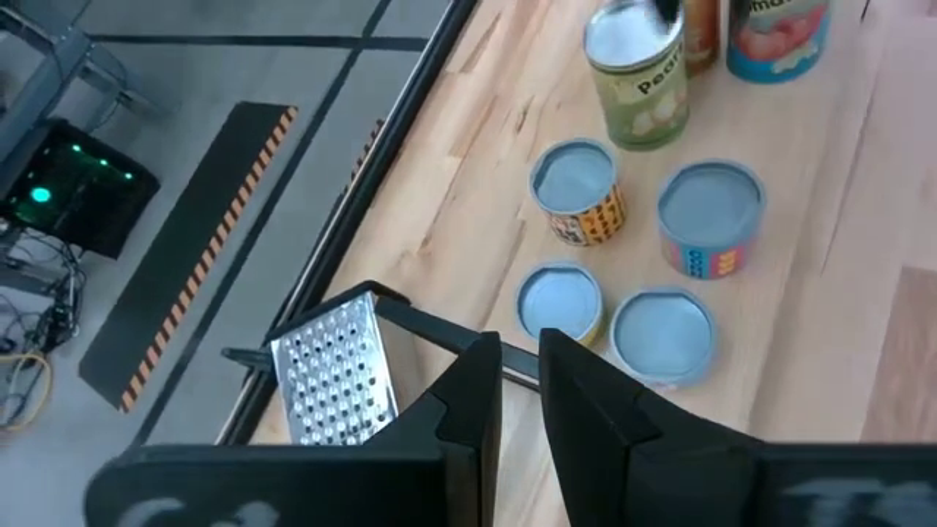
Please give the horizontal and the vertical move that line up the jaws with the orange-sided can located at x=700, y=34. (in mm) 169 mm right / 103 mm up
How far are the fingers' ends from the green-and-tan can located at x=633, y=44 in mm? 288 mm
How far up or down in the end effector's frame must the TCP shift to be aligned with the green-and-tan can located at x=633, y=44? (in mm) 89 mm up
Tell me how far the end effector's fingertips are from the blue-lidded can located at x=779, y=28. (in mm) 349 mm
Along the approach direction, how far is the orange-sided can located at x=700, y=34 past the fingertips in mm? 319 mm
